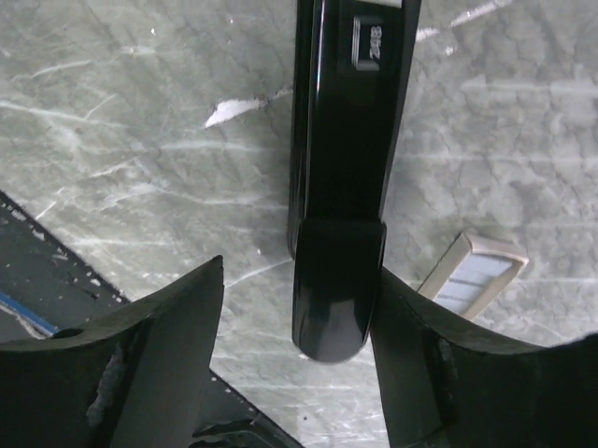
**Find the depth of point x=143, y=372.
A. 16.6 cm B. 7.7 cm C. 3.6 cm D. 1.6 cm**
B

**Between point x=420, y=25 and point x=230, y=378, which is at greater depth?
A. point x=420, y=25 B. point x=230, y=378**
B

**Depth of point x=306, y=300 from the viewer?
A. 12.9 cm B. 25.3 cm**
A

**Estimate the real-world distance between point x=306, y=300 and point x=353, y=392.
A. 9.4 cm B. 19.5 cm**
B

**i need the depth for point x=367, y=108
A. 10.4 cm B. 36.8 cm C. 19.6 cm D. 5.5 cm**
A

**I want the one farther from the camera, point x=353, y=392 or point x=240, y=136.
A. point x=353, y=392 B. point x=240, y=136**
A

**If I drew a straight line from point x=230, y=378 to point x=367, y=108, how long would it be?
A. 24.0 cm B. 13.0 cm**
A

